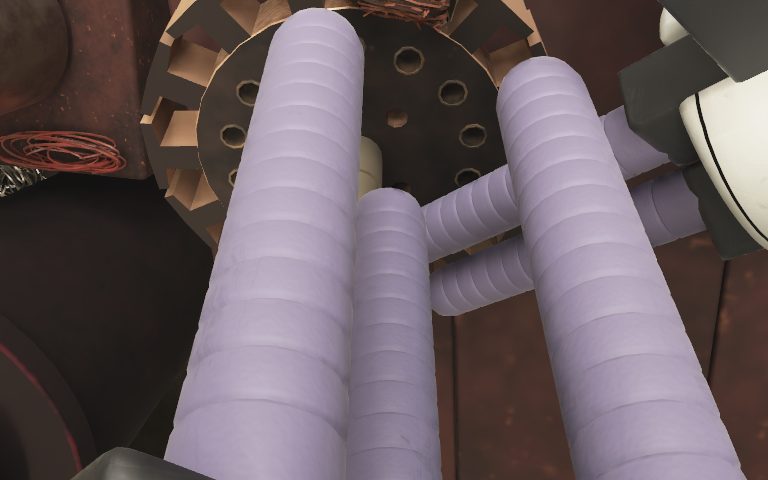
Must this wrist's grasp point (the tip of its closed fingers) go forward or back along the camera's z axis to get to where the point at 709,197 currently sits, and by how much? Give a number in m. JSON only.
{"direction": "forward", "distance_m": 0.022}

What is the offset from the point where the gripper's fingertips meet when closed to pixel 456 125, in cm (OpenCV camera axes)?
(1.8, -1.1, 8.1)

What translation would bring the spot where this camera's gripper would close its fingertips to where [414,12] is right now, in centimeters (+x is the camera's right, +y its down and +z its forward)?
(0.2, -3.6, 4.6)

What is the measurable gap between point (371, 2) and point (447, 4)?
0.02 m

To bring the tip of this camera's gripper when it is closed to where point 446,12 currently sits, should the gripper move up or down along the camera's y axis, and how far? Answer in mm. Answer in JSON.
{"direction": "up", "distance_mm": 39}

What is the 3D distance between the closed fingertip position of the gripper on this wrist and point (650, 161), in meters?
0.06

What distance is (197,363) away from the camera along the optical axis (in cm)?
6.5

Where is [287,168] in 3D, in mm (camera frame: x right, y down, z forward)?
(-12, -9, 84)

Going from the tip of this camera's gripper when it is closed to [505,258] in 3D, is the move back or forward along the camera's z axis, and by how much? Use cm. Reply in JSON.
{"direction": "forward", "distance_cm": 6.1}

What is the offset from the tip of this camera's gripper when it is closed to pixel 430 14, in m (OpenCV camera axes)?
(0.007, -0.036, 0.048)

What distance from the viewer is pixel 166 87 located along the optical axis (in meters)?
0.21

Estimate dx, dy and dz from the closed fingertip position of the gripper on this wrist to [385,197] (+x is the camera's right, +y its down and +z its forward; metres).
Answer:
(-0.006, 0.018, 0.004)

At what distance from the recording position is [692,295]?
27.8 centimetres

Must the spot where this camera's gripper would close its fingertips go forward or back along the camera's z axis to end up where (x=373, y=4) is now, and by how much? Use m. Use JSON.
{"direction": "forward", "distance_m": 0.045}

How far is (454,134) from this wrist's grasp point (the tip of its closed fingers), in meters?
0.09

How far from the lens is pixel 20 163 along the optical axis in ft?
1.88

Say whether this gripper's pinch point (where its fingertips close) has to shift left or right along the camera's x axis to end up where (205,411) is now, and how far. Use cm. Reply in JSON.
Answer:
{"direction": "left", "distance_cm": 2.2}

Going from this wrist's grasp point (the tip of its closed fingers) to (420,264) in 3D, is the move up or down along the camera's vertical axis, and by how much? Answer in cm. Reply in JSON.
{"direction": "down", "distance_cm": 3.1}
